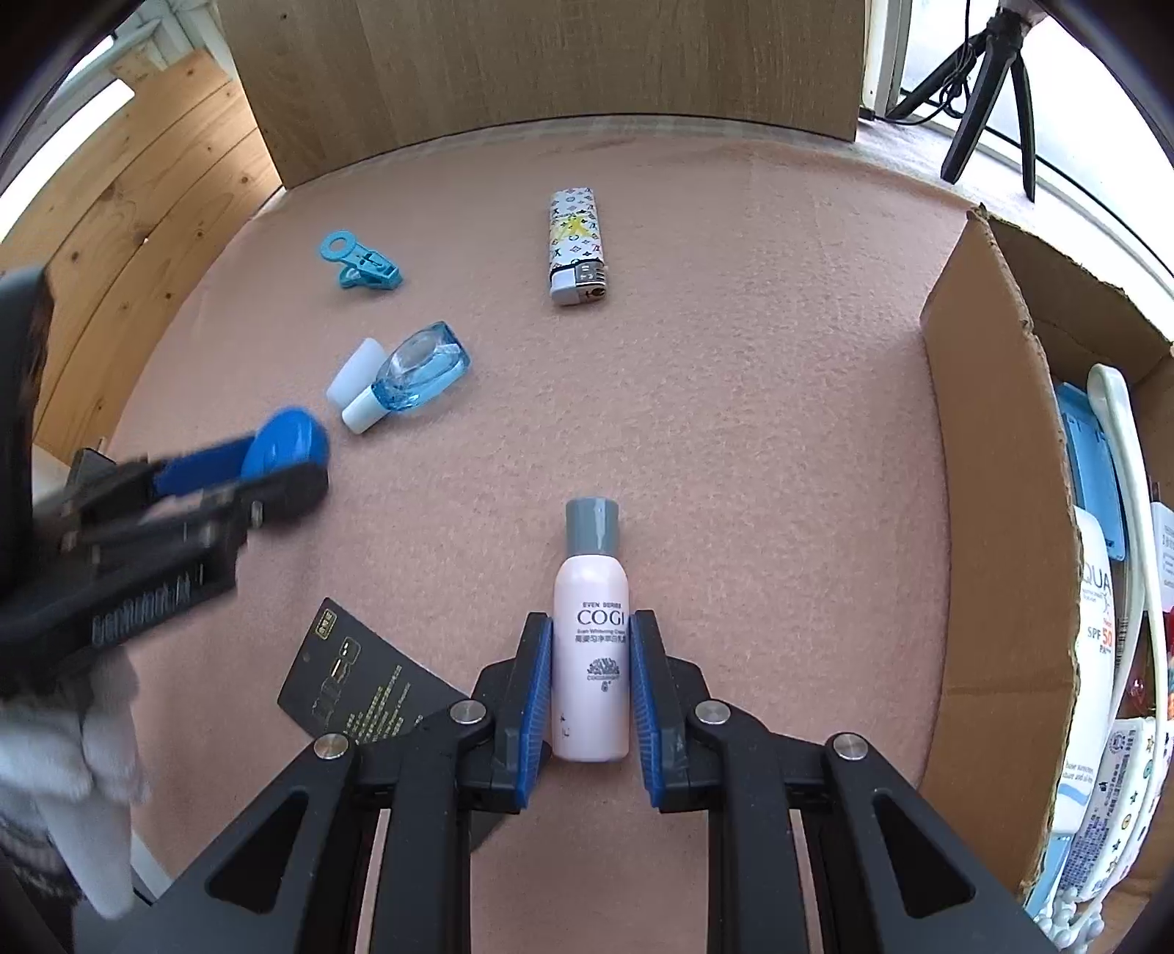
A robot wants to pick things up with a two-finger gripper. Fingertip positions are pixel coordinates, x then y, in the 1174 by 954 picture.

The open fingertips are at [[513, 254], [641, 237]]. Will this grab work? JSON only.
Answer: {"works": true}

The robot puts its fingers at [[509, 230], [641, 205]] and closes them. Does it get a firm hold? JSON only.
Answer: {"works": true}

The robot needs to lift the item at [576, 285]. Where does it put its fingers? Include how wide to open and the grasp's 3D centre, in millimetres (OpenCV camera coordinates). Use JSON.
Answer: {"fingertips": [[530, 252], [624, 236]], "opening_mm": 44, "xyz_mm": [-6, -122, 182]}

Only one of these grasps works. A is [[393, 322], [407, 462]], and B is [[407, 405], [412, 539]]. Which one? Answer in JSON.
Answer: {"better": "A", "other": "finger_hits_object"}

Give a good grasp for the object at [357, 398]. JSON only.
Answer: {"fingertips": [[400, 333], [402, 440]]}

